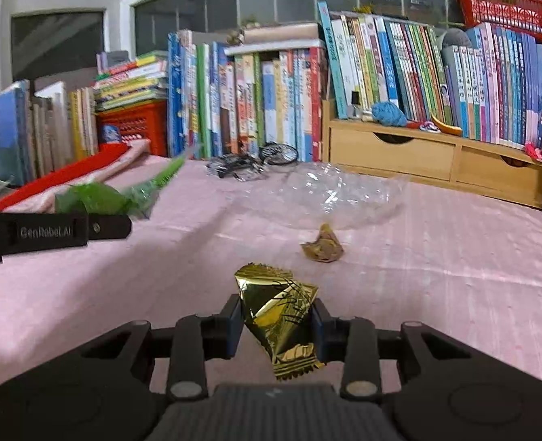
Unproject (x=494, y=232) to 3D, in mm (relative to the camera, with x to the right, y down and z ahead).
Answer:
(293, 13, 316)

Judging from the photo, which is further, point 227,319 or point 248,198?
point 248,198

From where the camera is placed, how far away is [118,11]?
768 millimetres

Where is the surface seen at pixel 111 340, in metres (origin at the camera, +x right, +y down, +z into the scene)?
(-0.048, 0.035, 0.076)

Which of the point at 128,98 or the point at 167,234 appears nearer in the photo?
the point at 167,234

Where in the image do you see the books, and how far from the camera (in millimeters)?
(279, 94), 584 millimeters

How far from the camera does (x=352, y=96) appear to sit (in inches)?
20.94

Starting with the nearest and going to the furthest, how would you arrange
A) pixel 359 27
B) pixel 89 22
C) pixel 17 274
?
pixel 17 274 → pixel 359 27 → pixel 89 22

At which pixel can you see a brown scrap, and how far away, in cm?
[322,248], 28.1 cm

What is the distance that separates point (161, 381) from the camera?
0.547 ft

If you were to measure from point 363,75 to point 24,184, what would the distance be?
72.2 centimetres

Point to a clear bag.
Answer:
(335, 203)

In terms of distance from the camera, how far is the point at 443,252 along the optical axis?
11.25 inches

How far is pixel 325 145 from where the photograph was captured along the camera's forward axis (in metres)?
0.55

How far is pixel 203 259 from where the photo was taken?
0.29 m

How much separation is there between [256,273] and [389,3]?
0.82 meters

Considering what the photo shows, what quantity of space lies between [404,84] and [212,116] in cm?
40.9

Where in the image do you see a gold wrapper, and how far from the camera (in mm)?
[279,312], 124 mm

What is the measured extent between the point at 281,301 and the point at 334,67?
523 mm

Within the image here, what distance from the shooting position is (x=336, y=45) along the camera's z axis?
504 mm

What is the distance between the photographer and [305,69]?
53.0 cm
